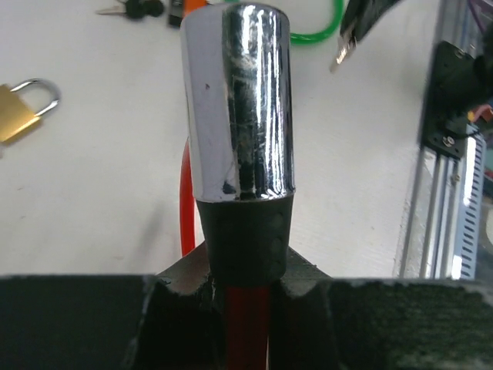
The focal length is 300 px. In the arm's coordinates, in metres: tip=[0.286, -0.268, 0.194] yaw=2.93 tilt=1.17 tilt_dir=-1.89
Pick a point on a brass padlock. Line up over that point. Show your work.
Brass padlock: pixel (18, 119)
Spot straight below the gripper: (203, 250)
Offset right in the image ≈ -0.183 m
Offset up in the image ≈ 0.113 m
Image right, in the arm's axes = (cos(yaw), sin(yaw)) = (cos(2.93), sin(2.93)) = (-0.978, 0.210)
Image up, in the arm's axes = (-sin(yaw), cos(yaw)) = (-0.210, -0.978)
Move = offset right · image right + offset up · image up = -0.183 · (-0.978, 0.210) + 0.113 · (-0.210, -0.978) = (0.155, -0.149) m
Goal = tip + move = (0.286, -0.268) + (0.155, -0.149) = (0.441, -0.417) m
Distance to move = √(0.155² + (-0.149)²) = 0.215 m
Already lined up (within 0.02 m)? 0.215 ≥ 0.02, so no
